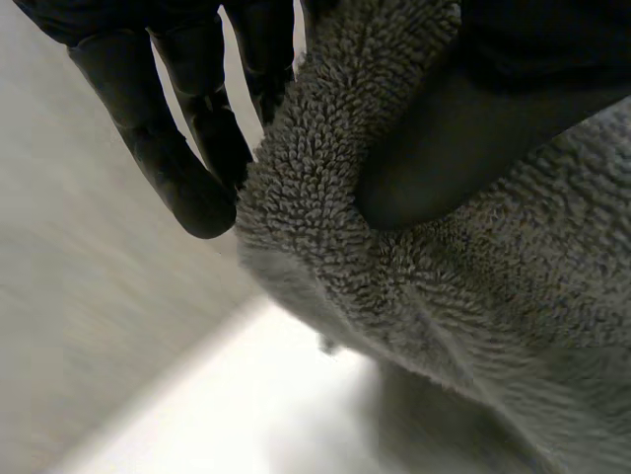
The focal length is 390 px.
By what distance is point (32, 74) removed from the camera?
457mm

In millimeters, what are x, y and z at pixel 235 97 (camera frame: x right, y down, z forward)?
(-121, -213, 576)

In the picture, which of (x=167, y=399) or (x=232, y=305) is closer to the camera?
(x=167, y=399)

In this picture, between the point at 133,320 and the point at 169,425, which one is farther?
the point at 133,320

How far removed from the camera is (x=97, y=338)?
496 millimetres

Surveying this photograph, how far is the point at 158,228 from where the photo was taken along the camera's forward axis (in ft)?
1.735

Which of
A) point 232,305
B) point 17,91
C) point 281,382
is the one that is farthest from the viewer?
point 232,305

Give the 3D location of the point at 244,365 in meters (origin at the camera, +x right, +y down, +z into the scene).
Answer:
(-0.084, 0.146, 0.448)

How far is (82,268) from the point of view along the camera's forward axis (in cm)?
48.6

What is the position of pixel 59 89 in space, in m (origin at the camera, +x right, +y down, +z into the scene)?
(-0.315, -0.185, 0.471)

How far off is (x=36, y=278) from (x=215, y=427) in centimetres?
28.9

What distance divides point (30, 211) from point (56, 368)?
195 millimetres

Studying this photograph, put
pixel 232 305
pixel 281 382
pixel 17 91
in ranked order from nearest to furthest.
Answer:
pixel 281 382, pixel 17 91, pixel 232 305

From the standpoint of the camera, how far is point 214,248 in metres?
0.567

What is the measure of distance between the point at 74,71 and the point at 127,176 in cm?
13.9

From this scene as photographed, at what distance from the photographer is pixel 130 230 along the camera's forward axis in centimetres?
51.3

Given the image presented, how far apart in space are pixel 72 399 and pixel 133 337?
0.100 m

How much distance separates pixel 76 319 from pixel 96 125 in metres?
0.247

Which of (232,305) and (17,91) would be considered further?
(232,305)

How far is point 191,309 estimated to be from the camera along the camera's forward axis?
55.3 centimetres

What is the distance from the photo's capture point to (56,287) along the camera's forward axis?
474 millimetres

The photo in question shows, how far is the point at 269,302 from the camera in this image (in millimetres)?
572

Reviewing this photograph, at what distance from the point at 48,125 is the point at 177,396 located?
14.42 inches
